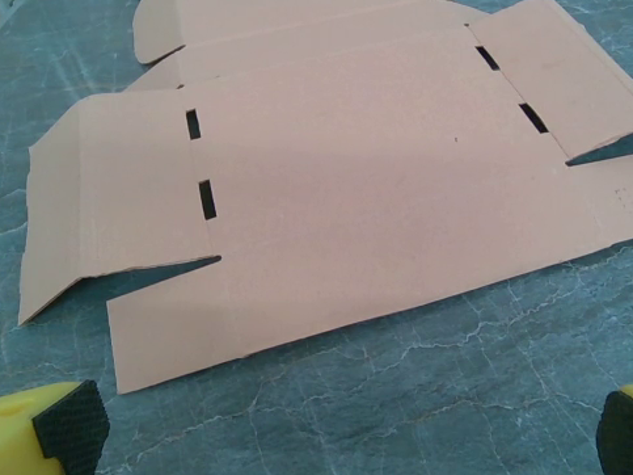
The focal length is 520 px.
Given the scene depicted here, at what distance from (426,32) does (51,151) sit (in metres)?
0.191

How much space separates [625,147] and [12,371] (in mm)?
268

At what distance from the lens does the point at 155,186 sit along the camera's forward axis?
0.215 metres

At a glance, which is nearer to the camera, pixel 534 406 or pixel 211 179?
pixel 534 406

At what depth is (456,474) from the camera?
0.509 feet

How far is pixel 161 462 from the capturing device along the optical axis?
166 mm

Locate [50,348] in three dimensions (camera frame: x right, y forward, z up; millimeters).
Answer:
(-97, 195, -40)

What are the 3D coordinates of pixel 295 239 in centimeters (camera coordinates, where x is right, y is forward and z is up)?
(-0.8, 20.1, -0.1)

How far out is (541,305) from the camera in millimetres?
185

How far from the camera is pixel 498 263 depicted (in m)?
0.192

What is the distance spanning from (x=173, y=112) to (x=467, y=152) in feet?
0.436

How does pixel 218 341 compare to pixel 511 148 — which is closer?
pixel 218 341

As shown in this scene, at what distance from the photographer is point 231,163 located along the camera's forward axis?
0.725 feet

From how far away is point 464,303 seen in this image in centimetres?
18.9

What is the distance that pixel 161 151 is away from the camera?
22.5 centimetres

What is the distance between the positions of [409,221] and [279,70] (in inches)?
4.20

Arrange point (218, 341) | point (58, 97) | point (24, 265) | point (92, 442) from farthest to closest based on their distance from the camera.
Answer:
point (58, 97) > point (24, 265) > point (218, 341) > point (92, 442)

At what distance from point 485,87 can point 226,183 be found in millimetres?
126

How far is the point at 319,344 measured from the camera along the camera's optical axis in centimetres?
18.5

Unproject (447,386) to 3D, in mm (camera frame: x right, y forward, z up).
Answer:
(44, 171, -49)

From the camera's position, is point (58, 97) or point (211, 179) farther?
point (58, 97)

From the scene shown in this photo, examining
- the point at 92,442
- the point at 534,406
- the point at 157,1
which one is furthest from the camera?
the point at 157,1

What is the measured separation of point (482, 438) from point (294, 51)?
0.650 ft
